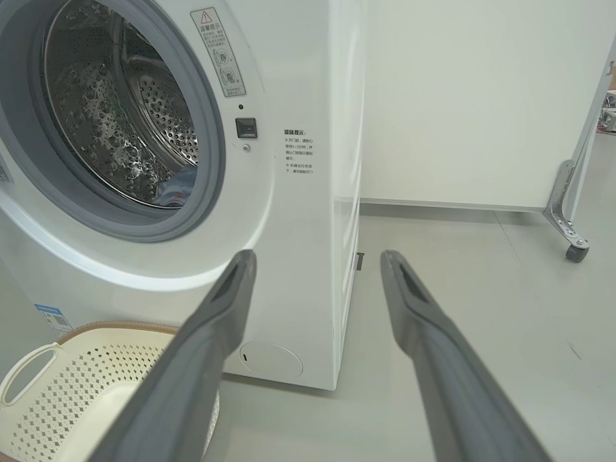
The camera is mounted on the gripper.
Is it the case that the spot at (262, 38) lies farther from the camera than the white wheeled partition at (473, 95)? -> No
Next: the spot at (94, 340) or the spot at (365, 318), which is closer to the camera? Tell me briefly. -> It looks like the spot at (94, 340) is nearer.
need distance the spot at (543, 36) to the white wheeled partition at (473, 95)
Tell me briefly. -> It comes to 7.5 inches.
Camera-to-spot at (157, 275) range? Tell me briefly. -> Around 19.0 inches.
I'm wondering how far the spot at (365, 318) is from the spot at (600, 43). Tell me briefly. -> About 34.4 inches, straight-line.
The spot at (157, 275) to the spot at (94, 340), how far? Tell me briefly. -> Approximately 7.5 inches.
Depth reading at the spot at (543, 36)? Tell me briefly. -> That's 30.6 inches.
